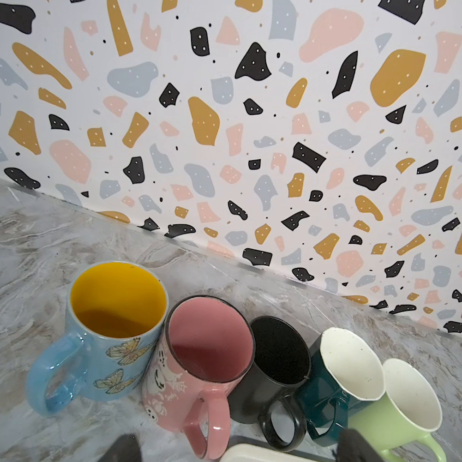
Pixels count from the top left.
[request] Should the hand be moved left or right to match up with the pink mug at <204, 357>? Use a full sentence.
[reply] In this image, the pink mug at <204, 357> sits on the gripper's left.
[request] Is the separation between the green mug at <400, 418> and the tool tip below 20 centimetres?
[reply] Nope
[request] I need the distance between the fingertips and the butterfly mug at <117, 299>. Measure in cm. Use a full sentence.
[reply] The Euclidean distance from the gripper fingertips to the butterfly mug at <117, 299> is 25.8 centimetres.
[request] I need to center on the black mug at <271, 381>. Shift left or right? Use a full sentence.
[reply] Aligning the TCP with the black mug at <271, 381> requires a shift to the right.
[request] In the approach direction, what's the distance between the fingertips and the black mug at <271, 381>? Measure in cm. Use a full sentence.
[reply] The axial distance from the jaws to the black mug at <271, 381> is 16.8 centimetres.
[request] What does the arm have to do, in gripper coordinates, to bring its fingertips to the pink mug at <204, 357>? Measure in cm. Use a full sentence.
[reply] In the end effector's frame, the offset from the fingertips to the pink mug at <204, 357> is 3.8 centimetres left, 15.3 centimetres down and 22.0 centimetres forward.
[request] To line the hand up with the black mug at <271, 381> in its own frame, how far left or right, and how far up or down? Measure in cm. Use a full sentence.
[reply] The in-plane displacement from the gripper axis to the black mug at <271, 381> amounts to 3.4 centimetres right and 13.8 centimetres down.
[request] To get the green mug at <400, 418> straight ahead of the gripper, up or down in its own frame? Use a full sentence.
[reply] To aim directly at the green mug at <400, 418>, the end effector must shift, in its own frame, down.
